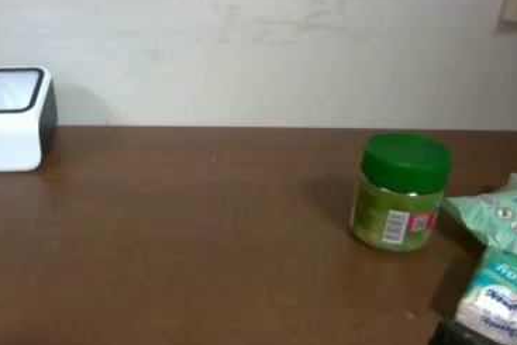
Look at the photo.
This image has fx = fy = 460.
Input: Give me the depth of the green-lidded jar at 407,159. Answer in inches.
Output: 13.8 in
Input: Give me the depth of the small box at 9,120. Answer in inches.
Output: 19.8 in
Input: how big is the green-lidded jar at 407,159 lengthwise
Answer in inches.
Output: 3.9 in
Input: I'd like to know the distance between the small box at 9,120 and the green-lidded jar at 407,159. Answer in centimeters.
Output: 40.1 cm
